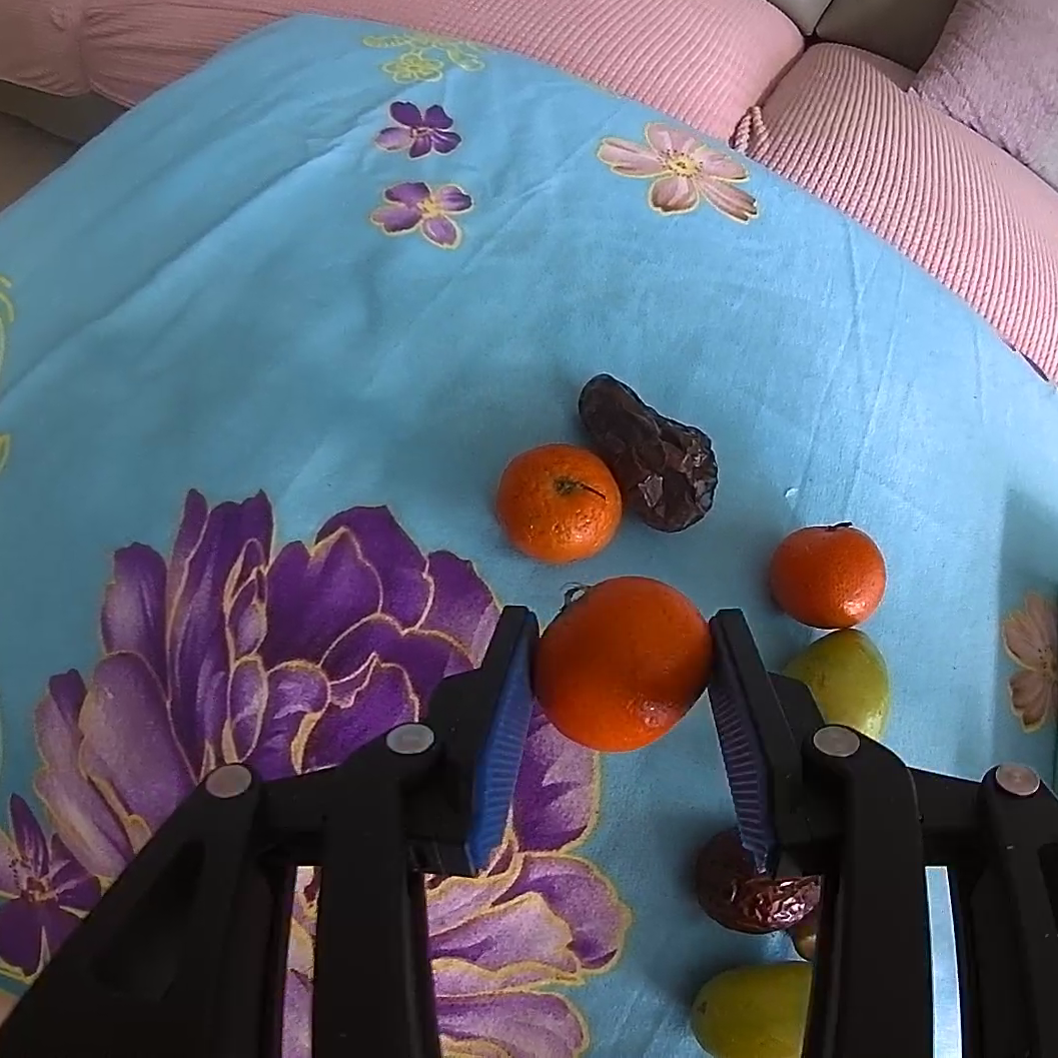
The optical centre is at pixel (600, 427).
Query: Report the vector from the camera to the dark brown wrinkled date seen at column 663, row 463 as three numbers in mm, with axes x right, y down, z forward.
Result: (14, 0, 182)
